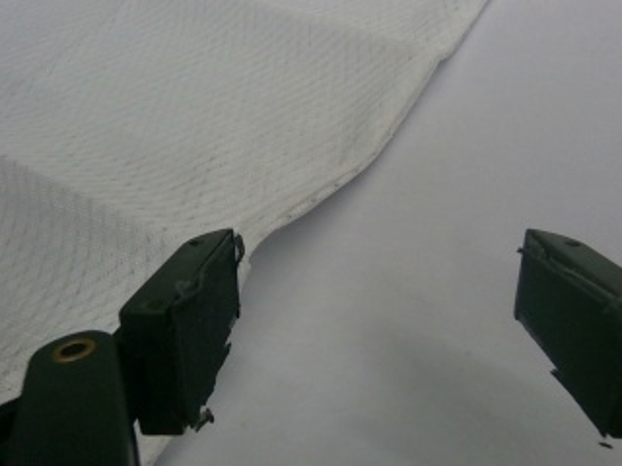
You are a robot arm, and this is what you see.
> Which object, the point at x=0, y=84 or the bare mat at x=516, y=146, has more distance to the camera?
the point at x=0, y=84
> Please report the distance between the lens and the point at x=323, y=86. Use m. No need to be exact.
0.22 m
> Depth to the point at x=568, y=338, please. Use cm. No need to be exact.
8 cm
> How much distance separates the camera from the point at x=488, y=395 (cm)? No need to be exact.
14 cm
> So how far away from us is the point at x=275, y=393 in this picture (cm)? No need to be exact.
14 cm
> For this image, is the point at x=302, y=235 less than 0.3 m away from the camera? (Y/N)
Y
